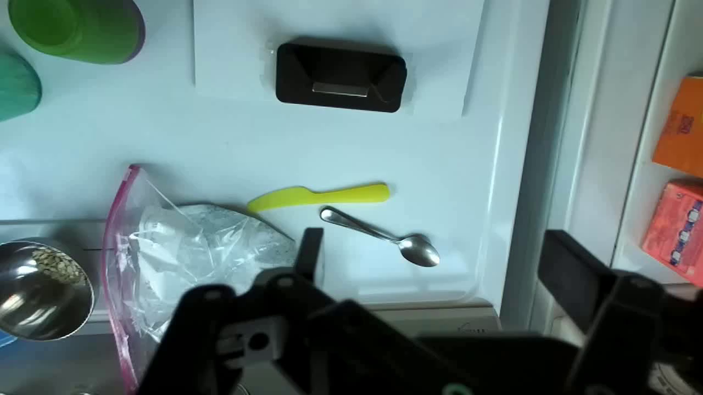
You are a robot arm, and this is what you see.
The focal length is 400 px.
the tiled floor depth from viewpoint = no tiled floor in view
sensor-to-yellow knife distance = 49.3 cm
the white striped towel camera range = no white striped towel visible
